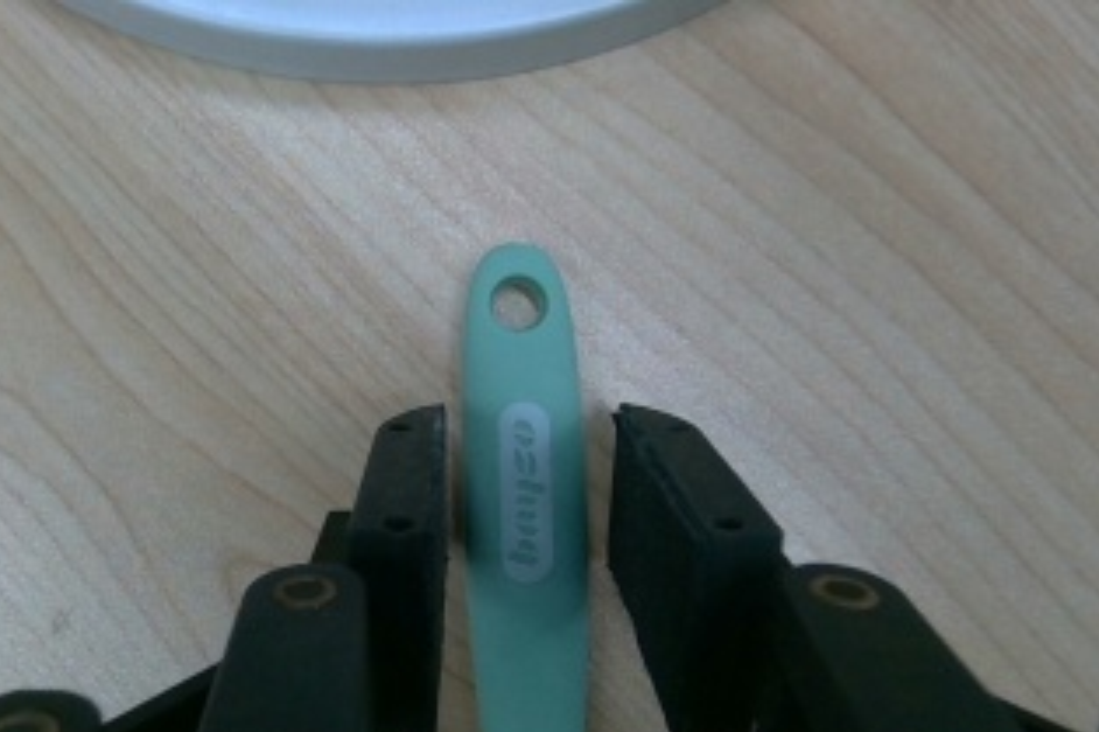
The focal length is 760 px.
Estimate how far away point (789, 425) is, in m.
0.115
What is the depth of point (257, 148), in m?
0.113
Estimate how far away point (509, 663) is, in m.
0.091
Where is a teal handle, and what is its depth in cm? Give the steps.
Location: (523, 397)
Endpoints: (467, 545), (586, 540)
Size in the image = √((586 − 467)² + (545 − 540)²) = 119 px
True size ≈ 1.4 cm
Distance from the camera = focal length × true size / size in the image = 760 × 1.4 / 119 = 8.9 cm
